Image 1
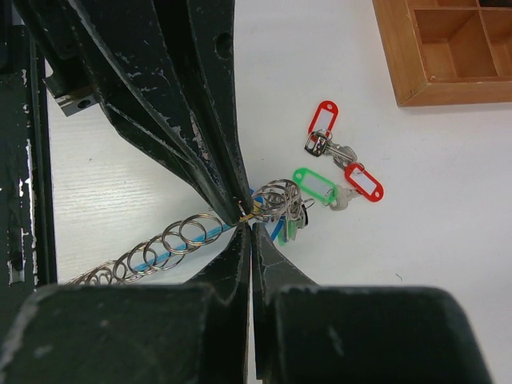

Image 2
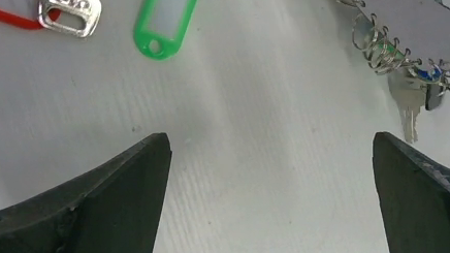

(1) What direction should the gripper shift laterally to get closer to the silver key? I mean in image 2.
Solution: Right
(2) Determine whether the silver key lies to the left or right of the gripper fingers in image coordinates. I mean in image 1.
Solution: Right
